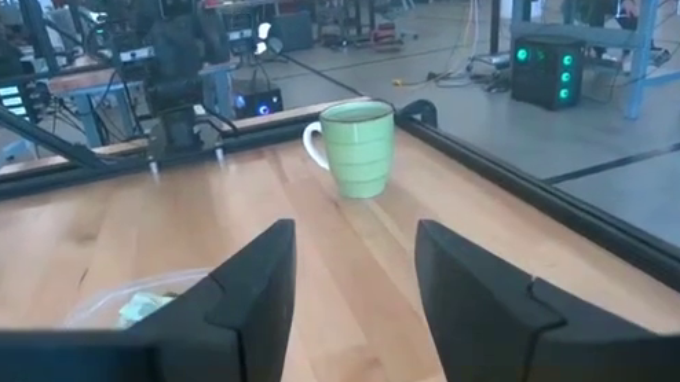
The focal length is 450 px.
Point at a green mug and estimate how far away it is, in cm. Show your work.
Location: (355, 124)
Endpoints: (348, 103), (348, 197)
Size in the image = 197 − 103 = 94 px
Actual size ≈ 11.5 cm
Depth = focal length × actual size / size in the image = 450 × 11.5 / 94 = 55.1 cm
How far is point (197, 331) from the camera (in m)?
0.057
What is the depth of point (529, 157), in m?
2.613
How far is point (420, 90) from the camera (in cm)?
391.0
